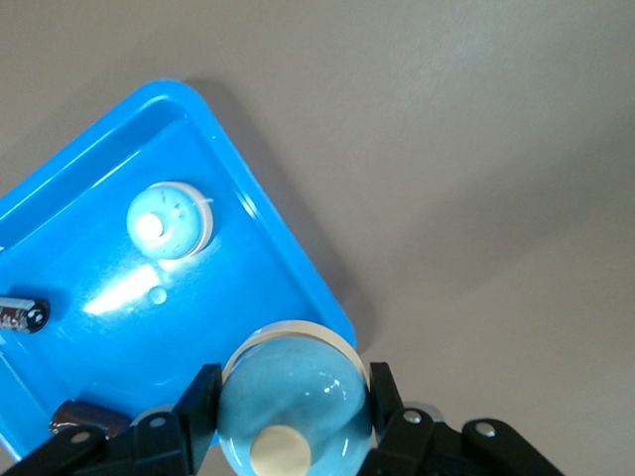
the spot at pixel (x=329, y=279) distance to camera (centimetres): 32.0
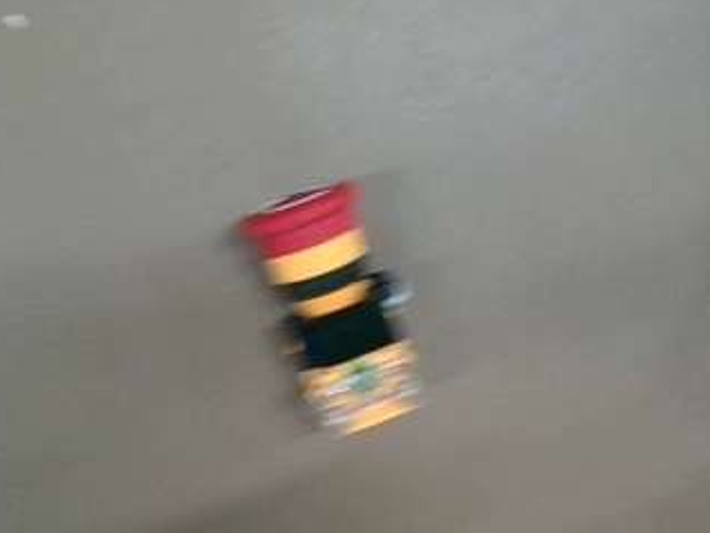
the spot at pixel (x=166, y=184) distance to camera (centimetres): 29.5
